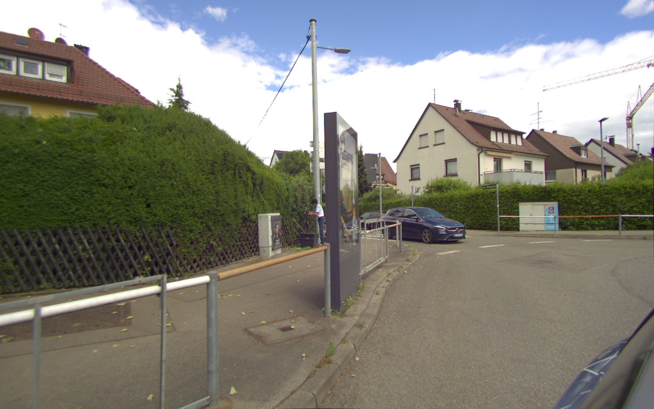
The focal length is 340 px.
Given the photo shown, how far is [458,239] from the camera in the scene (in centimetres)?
1502

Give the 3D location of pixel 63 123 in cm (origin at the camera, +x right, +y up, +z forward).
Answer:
(-431, 123, 562)

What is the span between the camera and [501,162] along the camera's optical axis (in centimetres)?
2997

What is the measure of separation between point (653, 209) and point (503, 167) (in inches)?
381

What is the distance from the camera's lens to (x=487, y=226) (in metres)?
21.5

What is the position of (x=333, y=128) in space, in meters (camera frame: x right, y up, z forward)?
(0.14, 0.92, 4.49)

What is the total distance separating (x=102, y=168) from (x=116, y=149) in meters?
0.38

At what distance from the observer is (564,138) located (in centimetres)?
4033

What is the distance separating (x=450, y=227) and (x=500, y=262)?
5286 millimetres

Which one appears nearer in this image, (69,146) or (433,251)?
(69,146)

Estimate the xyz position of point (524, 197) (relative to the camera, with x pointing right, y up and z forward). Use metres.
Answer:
(12.00, 0.19, 20.12)

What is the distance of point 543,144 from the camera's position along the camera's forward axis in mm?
38920

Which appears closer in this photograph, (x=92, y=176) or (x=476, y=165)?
(x=92, y=176)

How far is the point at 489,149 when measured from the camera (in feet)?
92.5

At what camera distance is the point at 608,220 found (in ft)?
61.9

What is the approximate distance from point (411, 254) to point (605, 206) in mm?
16196

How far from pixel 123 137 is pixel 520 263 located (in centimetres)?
920

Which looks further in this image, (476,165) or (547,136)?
(547,136)

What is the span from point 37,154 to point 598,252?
14185 mm

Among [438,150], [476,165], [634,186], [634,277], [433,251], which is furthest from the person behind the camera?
[438,150]

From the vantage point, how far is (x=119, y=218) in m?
5.52

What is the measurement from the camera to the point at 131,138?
19.0ft

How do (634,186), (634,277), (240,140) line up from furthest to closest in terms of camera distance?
(634,186) → (240,140) → (634,277)
